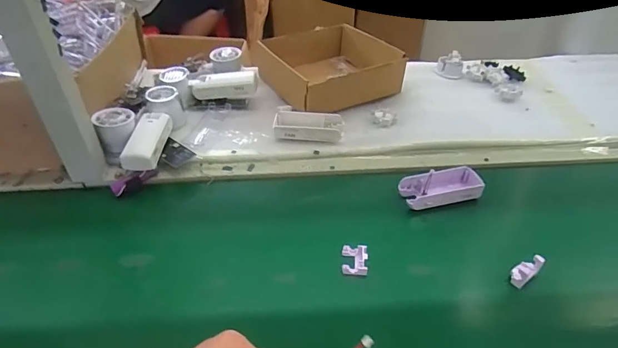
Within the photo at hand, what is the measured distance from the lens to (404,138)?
27.28 inches

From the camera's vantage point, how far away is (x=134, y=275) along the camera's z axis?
0.508 meters

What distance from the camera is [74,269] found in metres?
0.510

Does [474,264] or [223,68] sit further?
[223,68]

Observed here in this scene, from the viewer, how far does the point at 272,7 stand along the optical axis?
1.767m

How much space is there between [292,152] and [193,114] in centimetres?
19.8

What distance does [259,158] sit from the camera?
2.097ft

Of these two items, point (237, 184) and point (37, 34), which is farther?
point (237, 184)

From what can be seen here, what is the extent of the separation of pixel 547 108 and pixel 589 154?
0.114m

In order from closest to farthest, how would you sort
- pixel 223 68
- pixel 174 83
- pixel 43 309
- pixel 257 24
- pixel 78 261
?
1. pixel 43 309
2. pixel 78 261
3. pixel 174 83
4. pixel 223 68
5. pixel 257 24

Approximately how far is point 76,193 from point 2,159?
12.0 cm

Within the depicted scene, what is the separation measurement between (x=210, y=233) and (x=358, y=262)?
0.197 metres

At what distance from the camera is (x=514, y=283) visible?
48.1 centimetres

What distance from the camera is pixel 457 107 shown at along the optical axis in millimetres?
752

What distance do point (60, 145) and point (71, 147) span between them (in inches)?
0.51

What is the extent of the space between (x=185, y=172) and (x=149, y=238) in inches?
4.59

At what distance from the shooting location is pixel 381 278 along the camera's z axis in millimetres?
493

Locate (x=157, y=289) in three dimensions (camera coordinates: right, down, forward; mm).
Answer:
(-178, 136, 500)

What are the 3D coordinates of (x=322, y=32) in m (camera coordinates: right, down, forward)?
(0.026, -0.286, 0.858)

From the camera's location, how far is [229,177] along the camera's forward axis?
2.040ft

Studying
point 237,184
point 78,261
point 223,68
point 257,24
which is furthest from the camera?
point 257,24

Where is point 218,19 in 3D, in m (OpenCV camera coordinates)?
(-0.414, -0.703, 1.936)

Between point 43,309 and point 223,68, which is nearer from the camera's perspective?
point 43,309
